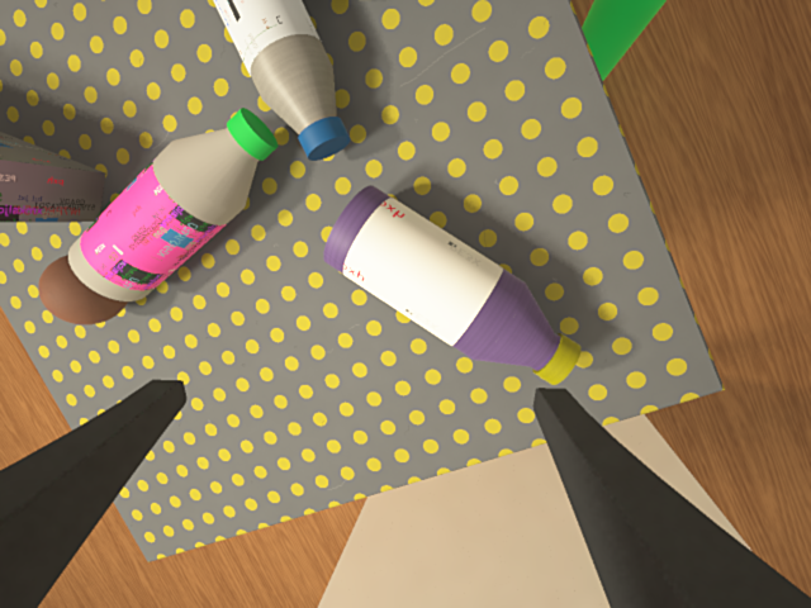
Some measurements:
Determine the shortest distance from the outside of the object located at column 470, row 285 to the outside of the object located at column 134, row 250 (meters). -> 0.070
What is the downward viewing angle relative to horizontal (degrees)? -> 73
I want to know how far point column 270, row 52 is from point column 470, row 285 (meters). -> 0.176
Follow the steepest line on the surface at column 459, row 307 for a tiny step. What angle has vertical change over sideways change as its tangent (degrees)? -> 0
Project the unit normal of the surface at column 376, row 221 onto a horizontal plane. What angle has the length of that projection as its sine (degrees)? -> 32
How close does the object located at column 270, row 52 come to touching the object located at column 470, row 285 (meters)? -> 0.034
